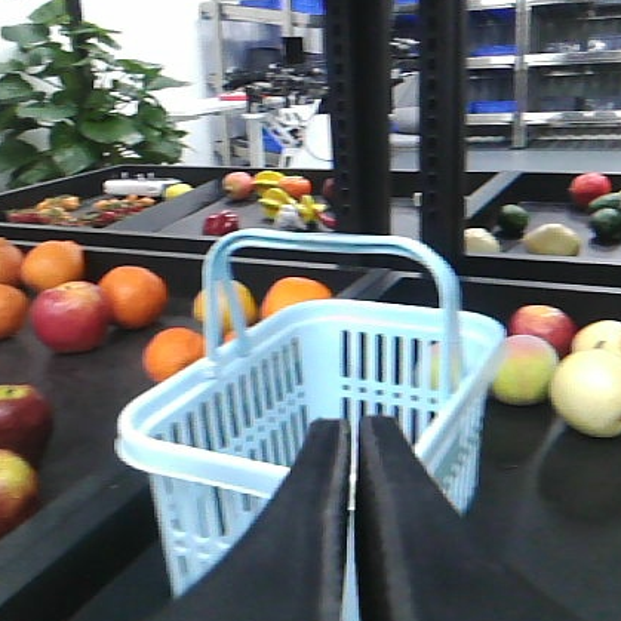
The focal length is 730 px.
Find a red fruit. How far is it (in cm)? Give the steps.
Position in the image: (586, 186)
Opposite edges: (572, 196), (605, 177)
Apparent size = sqrt((605 - 572)^2 + (196 - 177)^2) = 38 px
True size: about 8.1 cm
Depth = focal length * true size / apparent size = 730 * 8.1 / 38 = 155.6 cm
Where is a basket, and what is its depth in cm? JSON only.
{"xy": [218, 430], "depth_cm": 55.0}
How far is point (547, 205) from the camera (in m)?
1.665
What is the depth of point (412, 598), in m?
0.069
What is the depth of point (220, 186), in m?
1.999
